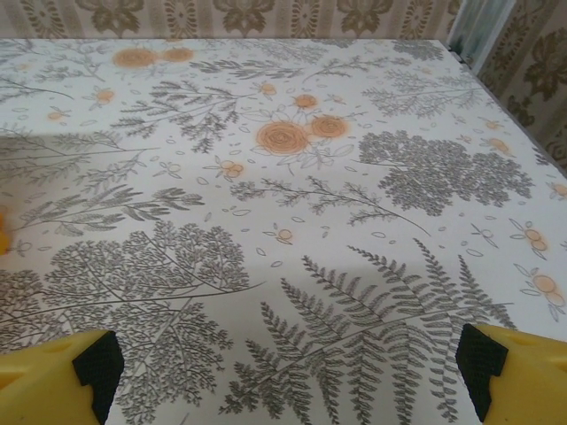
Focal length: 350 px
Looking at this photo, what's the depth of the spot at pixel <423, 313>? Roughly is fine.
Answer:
19 cm.
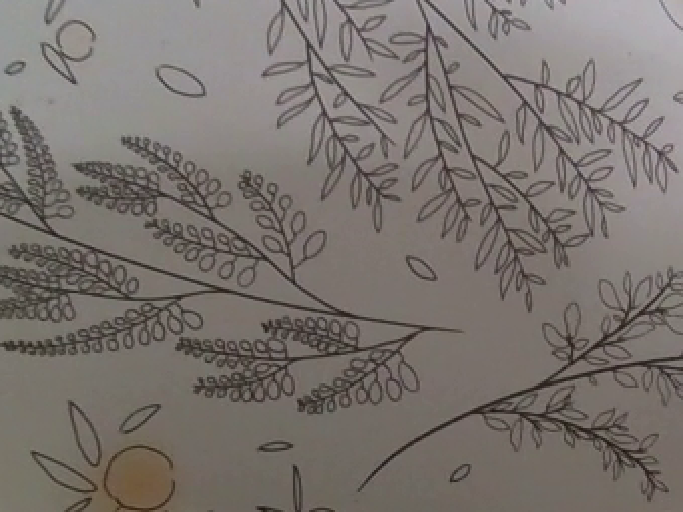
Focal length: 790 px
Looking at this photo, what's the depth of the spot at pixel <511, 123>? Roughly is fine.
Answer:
13 cm.
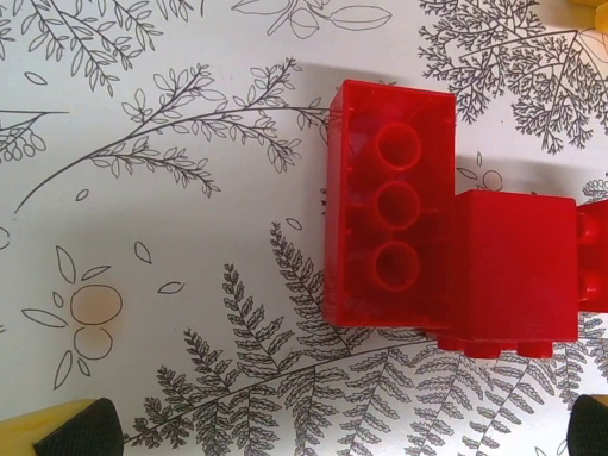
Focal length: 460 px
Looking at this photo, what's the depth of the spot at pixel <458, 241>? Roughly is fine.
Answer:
12 cm.
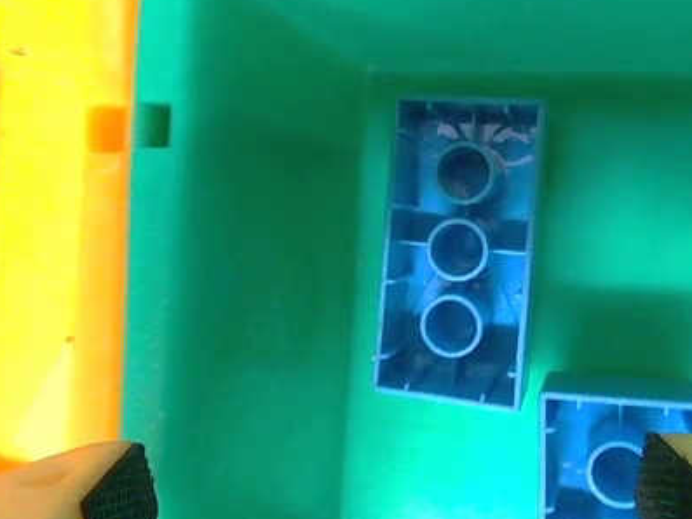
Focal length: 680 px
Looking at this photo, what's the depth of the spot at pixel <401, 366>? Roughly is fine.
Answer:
15 cm.
